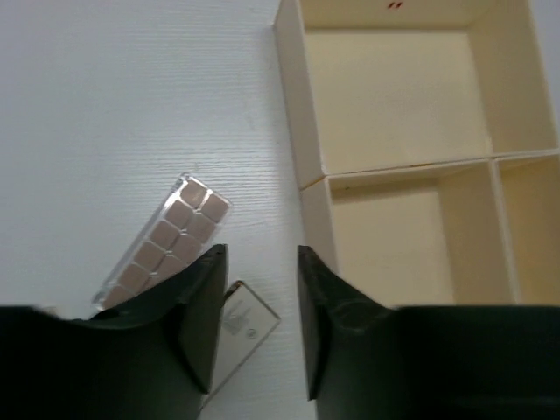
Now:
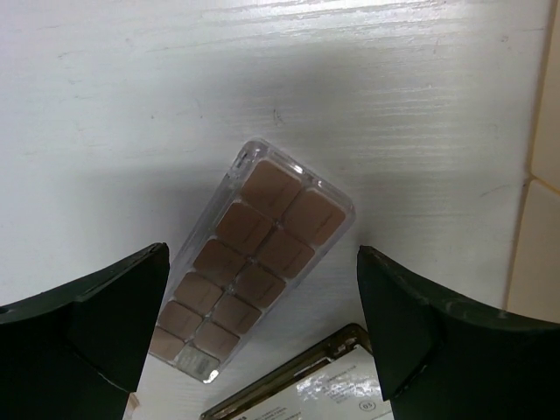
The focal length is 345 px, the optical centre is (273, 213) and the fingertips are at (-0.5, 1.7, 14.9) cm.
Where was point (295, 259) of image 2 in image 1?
[205, 230]
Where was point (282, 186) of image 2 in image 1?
[199, 191]
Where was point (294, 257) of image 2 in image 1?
[205, 229]
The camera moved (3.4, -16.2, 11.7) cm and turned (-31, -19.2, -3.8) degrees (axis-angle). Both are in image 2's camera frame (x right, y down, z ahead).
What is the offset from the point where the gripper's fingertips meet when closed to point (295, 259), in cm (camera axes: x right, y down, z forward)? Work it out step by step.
Match in image 1: (205, 230)
Lens distortion: small
Without the rotation = (205, 230) rotated by (31, 19.2, 3.8) degrees = (329, 26)
Parallax in y = 26 - 259 = -233 px
Pixels from centre = 26 - 213 = -187 px
Depth = (focal length * move down - pixels from centre * move ahead) / parallax = (345 * (-16.2) - (-187) * 11.7) / (-233) = (-5589 - (-2187.9)) / (-233) = -3401.1 / (-233) = 14.6 cm
Right of the camera = (x - centre x) * depth / focal length = (295 - 273) * 14.6 / 345 = 0.9 cm
Down from the camera = (y - centre y) * depth / focal length = (259 - 213) * 14.6 / 345 = 1.9 cm
Offset = (right, down, depth) - fingertips = (0.9, 1.9, 14.6) - (-0.5, 1.7, 14.9) = (1.4, 0.2, -0.3) cm
Would closing now pinch that exact spot? yes
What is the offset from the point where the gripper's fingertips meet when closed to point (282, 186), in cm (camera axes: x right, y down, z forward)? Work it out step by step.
Match in image 1: (199, 191)
Lens distortion: small
Without the rotation = (199, 191) rotated by (31, 19.2, 3.8) degrees = (325, -27)
Parallax in y = -27 - 186 = -213 px
Pixels from centre = -27 - 213 = -240 px
Depth = (focal length * move down - pixels from centre * move ahead) / parallax = (345 * (-16.2) - (-240) * 11.7) / (-213) = (-5589 - (-2808)) / (-213) = -2781 / (-213) = 13.1 cm
Right of the camera = (x - centre x) * depth / focal length = (282 - 273) * 13.1 / 345 = 0.3 cm
Down from the camera = (y - centre y) * depth / focal length = (186 - 213) * 13.1 / 345 = -1.0 cm
Offset = (right, down, depth) - fingertips = (0.3, -1.0, 13.1) - (-0.5, 1.7, 14.9) = (0.8, -2.7, -1.8) cm
Would closing now pinch that exact spot? no
